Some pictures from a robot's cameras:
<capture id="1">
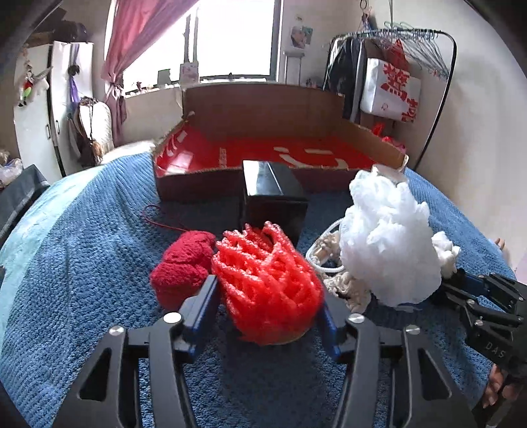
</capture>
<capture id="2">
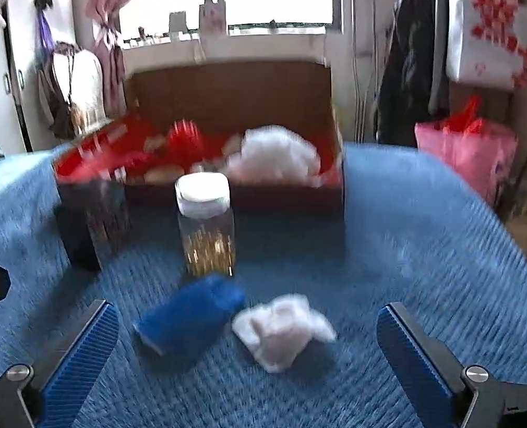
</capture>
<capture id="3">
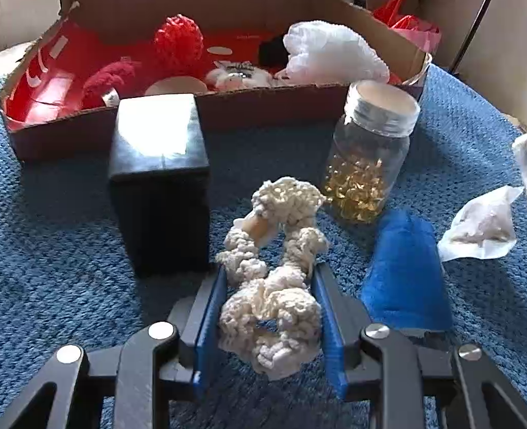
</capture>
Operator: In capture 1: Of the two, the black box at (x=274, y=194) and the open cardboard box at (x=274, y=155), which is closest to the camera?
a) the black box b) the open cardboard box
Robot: a)
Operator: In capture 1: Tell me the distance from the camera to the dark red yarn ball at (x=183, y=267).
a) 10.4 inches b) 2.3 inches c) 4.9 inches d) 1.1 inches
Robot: c)
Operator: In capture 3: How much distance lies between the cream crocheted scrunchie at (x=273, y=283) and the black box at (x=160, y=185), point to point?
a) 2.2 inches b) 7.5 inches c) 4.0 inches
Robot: a)
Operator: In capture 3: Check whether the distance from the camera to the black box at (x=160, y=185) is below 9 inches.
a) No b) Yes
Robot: b)
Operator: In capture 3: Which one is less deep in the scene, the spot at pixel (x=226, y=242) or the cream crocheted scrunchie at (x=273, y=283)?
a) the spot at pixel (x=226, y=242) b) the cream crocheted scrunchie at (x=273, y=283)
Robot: b)
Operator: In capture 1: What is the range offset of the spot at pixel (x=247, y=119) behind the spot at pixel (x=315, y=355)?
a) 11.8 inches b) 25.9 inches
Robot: a)
